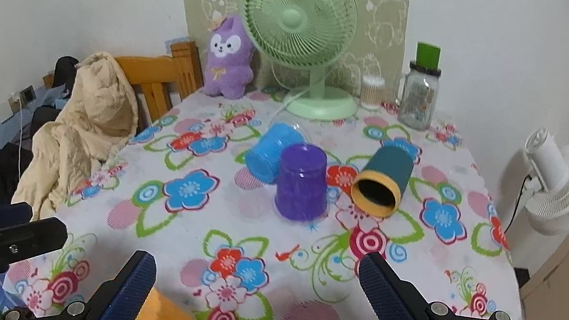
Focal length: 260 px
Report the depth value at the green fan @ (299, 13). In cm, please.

35.6

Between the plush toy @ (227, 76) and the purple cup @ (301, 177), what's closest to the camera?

purple cup

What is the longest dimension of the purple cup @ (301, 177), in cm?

9.1

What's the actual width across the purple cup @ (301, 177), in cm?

5.7

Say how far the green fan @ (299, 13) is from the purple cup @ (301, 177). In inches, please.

11.3

